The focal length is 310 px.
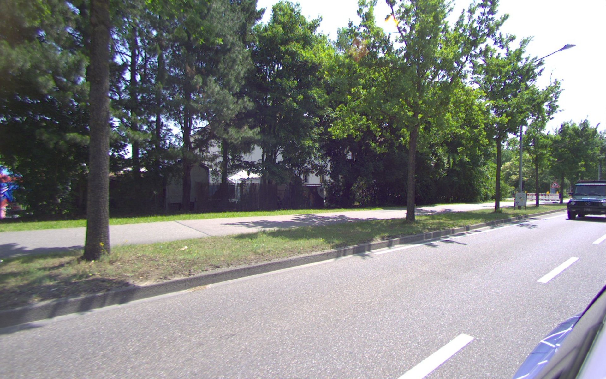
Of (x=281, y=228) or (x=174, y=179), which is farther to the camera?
(x=174, y=179)

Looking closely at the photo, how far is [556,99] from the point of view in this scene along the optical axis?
18288 mm

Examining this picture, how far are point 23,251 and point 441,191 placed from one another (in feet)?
106

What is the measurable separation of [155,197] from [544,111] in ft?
76.1

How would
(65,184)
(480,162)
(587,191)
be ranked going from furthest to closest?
(480,162) > (587,191) > (65,184)

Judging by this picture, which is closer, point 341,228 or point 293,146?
point 341,228

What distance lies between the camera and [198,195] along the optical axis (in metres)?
19.0

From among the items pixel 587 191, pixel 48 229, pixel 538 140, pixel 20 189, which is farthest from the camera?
pixel 538 140

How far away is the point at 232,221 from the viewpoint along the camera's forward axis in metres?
10.4

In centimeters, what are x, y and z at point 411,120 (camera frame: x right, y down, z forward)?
(371, -207, 1037)

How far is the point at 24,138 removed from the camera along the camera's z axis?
11.9m

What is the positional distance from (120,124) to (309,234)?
918 centimetres

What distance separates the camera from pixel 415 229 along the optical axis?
9612 millimetres

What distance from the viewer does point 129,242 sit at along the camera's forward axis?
6.78m

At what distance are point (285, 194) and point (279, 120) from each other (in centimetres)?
671

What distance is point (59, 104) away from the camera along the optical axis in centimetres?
1176

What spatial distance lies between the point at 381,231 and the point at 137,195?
13458 millimetres

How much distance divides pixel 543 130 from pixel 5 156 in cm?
3504

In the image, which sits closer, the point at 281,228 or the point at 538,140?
the point at 281,228

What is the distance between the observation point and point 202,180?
72.8 feet

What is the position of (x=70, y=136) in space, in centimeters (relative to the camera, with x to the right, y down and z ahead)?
(-834, -173, 1142)

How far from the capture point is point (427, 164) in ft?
72.9

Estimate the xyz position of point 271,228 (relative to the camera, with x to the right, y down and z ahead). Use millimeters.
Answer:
(-774, 1172, 8912)
